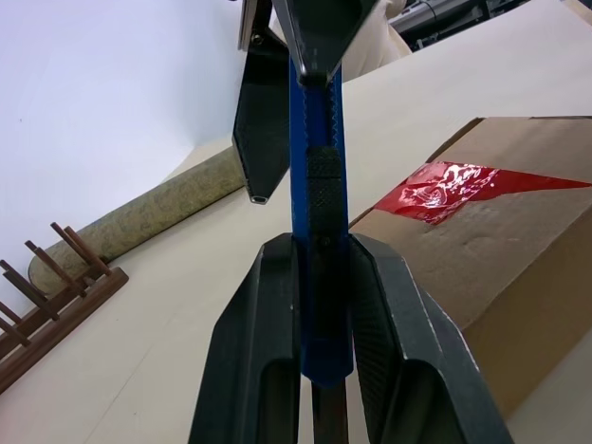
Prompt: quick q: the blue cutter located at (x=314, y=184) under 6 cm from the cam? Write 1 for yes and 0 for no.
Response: 0

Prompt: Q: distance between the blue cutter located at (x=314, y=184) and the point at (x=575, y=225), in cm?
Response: The vector from the blue cutter located at (x=314, y=184) to the point at (x=575, y=225) has a length of 9.6 cm.

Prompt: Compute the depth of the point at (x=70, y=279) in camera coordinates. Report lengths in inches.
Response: From where the picture was taken, the point at (x=70, y=279) is about 18.4 in away.

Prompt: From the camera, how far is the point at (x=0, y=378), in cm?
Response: The point at (x=0, y=378) sits 38.2 cm from the camera.

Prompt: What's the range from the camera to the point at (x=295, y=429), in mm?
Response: The z-distance from the camera to the point at (x=295, y=429) is 67 mm.

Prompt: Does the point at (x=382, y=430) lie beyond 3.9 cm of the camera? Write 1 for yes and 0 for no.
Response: 1

